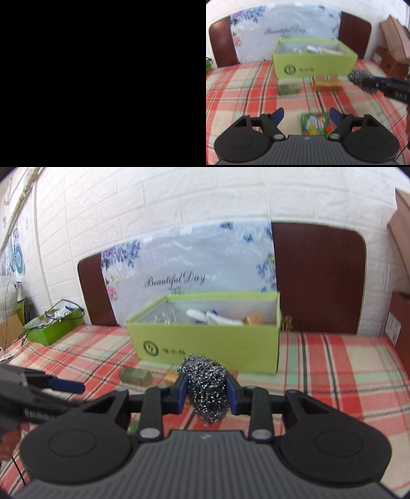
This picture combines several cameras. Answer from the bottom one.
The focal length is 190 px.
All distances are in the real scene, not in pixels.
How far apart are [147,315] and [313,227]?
400 mm

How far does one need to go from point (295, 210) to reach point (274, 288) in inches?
7.24

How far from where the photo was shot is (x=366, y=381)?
0.224 metres

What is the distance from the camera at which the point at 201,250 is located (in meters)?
0.393

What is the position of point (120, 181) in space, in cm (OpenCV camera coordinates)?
(-24.7, -44.0, 37.4)

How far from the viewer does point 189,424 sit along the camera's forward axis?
9.23 inches

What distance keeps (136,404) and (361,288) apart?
0.452 m

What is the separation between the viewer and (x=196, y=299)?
0.447 metres

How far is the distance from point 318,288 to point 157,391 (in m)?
0.385

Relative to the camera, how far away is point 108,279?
510mm

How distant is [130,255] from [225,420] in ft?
1.489

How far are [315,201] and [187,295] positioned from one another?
374 millimetres

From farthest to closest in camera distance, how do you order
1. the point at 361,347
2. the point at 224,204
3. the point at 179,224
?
the point at 179,224 → the point at 224,204 → the point at 361,347

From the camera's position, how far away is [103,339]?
503 millimetres

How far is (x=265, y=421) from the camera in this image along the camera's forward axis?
0.065 meters

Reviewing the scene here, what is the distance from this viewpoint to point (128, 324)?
346 millimetres

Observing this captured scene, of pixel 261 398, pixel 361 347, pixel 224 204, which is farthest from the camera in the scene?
pixel 224 204

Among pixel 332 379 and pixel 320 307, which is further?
pixel 320 307

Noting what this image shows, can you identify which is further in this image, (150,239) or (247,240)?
(150,239)

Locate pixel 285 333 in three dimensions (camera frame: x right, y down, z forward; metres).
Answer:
(0.177, -0.001, 0.401)

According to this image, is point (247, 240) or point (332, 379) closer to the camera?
point (332, 379)

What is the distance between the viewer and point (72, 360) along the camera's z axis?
0.415 m

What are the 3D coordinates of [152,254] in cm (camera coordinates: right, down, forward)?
(-13.3, -19.7, 43.4)
